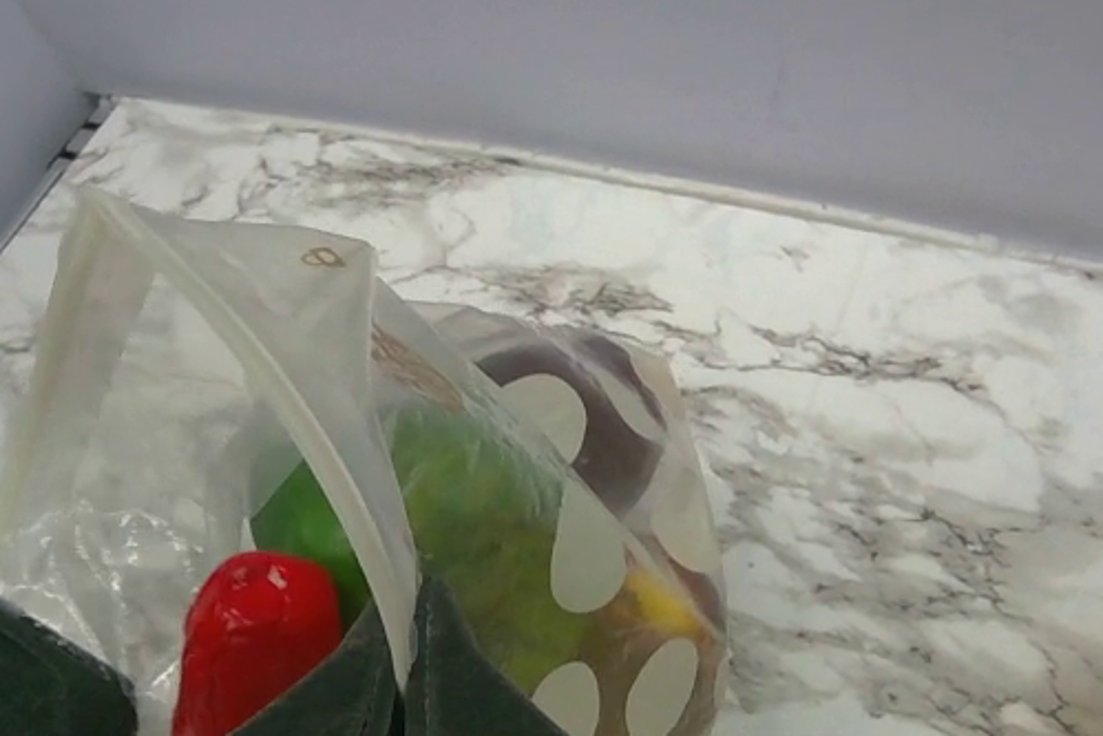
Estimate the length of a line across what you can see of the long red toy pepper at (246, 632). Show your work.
Real size ≈ 3.2 cm
Endpoints: (180, 686), (325, 570)
Size in the image = √((325 - 180)² + (686 - 570)²) = 186 px
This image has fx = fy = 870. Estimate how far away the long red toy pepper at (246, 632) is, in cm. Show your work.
Depth = focal length × real size / size in the image = 870 × 3.2 / 186 = 15.0 cm
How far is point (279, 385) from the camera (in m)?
0.134
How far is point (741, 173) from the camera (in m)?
0.454
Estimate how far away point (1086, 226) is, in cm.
38.9
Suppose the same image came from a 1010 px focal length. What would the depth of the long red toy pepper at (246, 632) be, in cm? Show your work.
Depth = focal length × real size / size in the image = 1010 × 3.2 / 186 = 17.4 cm
